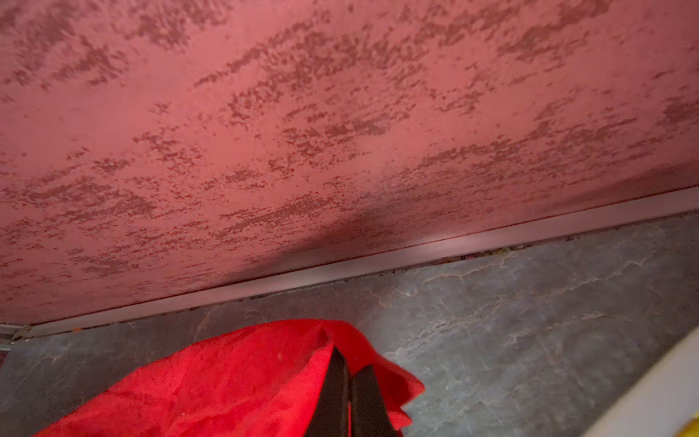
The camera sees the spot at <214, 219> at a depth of 0.214 m.
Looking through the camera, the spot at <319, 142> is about 0.152 m away.
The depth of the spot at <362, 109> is 0.135 m.
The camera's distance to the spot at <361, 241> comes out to 0.279 m.
